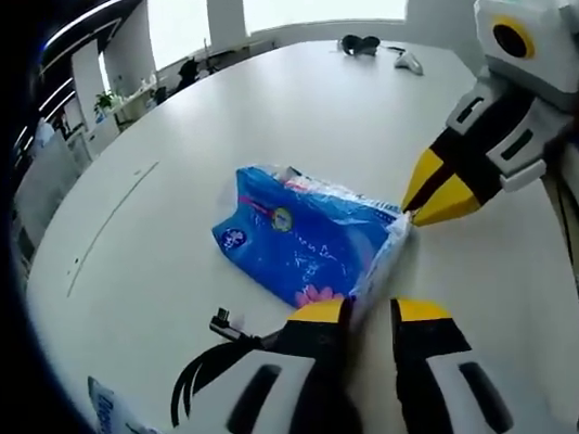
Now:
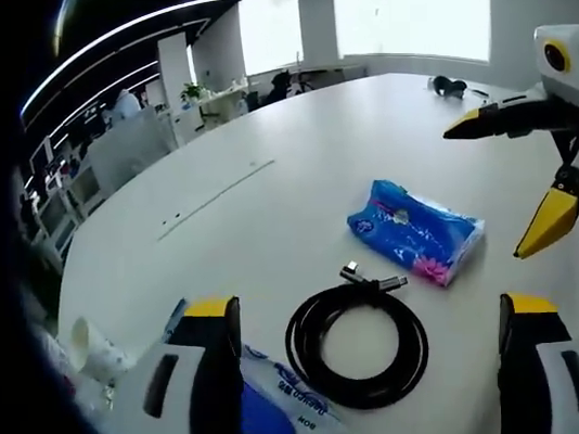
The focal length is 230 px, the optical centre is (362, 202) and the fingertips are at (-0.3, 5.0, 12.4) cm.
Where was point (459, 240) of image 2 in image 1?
[367, 255]
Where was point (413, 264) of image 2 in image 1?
[297, 300]
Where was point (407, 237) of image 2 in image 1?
[292, 252]
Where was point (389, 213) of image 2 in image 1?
[267, 215]
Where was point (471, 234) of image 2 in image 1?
[384, 246]
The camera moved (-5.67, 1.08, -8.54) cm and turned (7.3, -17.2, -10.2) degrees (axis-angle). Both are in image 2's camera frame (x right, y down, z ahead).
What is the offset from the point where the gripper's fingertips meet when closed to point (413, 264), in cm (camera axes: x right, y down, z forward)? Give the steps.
Same point in image 1: (297, 300)
Lens distortion: too large to triangulate
Estimated depth: about 21.1 cm
Right of the camera: about 4.9 cm
Down from the camera: about 5.9 cm
Offset = (right, down, depth) - fingertips = (4.9, 5.9, 21.1) - (-0.3, 5.0, 12.4) = (5.2, 0.9, 8.7) cm
Between the fingers? no
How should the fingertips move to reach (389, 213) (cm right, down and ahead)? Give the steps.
Same point in image 1: (267, 215)
Lens distortion: too large to triangulate
Estimated depth: about 26.6 cm
Right of the camera = (x - centre x) * depth / focal length = (389 - 362) * 26.6 / 230 = 3.1 cm
Down from the camera = (y - centre y) * depth / focal length = (213 - 202) * 26.6 / 230 = 1.3 cm
Offset = (right, down, depth) - fingertips = (3.1, 1.3, 26.6) - (-0.3, 5.0, 12.4) = (3.4, -3.7, 14.2) cm
Between the fingers? no
